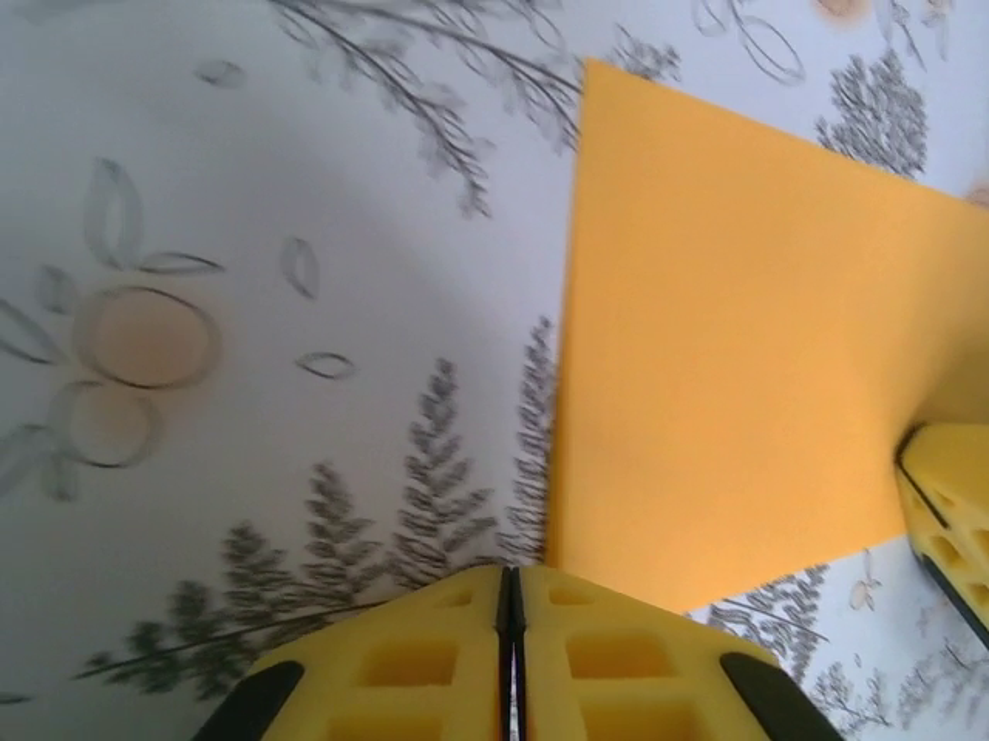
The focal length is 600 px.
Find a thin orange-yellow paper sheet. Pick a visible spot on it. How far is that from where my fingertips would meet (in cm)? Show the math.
Where the fingertips would meet: pixel (511, 591), depth: about 9.4 cm
Thin orange-yellow paper sheet: pixel (778, 300), depth: about 12.5 cm
Ahead = object depth - fingertip depth = 12.5 - 9.4 = 3.1 cm
Right of the fingertips: about 5.6 cm
Down from the fingertips: about -4.9 cm
Distance = sqrt(ahead^2 + right^2 + down^2) = sqrt(3.1^2 + 5.6^2 + (-4.9)^2) = 8.1 cm
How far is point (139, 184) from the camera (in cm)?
6.2
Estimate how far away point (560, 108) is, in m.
0.089
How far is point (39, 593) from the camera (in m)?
0.062
